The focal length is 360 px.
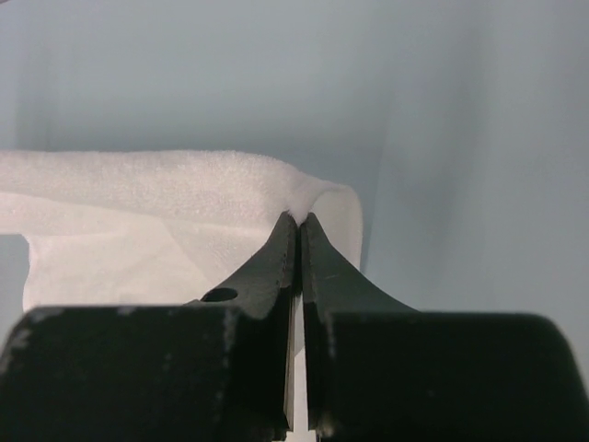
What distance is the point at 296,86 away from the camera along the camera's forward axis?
0.831 feet

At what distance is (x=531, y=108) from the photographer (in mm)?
185

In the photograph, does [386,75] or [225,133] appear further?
[225,133]

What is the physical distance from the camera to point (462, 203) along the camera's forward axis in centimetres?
19.5

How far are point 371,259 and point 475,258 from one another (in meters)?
0.056

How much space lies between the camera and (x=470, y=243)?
0.622 ft

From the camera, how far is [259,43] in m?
0.274

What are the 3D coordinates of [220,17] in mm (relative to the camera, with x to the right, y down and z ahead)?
(-64, -168, 291)

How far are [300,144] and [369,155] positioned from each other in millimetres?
50

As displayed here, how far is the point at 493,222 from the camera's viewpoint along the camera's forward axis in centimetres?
18.6

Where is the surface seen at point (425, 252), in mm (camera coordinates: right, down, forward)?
(71, 16, 200)

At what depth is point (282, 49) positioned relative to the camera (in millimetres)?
264

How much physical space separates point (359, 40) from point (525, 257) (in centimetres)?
16.6

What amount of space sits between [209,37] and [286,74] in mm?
87

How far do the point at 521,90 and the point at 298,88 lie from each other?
5.37 inches

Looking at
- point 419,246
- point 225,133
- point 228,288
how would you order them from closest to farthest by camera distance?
point 228,288, point 419,246, point 225,133

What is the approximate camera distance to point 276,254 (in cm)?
10.9

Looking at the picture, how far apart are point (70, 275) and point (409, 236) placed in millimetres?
243

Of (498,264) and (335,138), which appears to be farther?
(335,138)

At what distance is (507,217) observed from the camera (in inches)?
7.21

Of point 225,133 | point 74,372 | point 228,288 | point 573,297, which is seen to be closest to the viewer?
point 74,372

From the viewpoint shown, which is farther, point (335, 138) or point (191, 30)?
point (191, 30)

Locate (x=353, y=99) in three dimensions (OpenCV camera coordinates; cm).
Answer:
(3.6, -8.0, 23.2)
